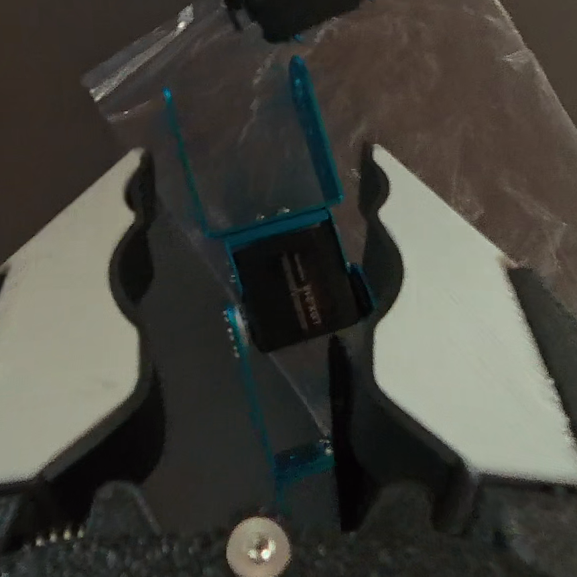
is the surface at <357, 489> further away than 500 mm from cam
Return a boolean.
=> false
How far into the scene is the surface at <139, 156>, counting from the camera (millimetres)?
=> 123 mm
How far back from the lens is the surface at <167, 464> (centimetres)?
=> 24 cm
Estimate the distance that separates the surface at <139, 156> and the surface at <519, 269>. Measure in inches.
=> 3 in
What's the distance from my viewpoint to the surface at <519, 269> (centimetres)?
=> 9 cm
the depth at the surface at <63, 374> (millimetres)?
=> 75 mm
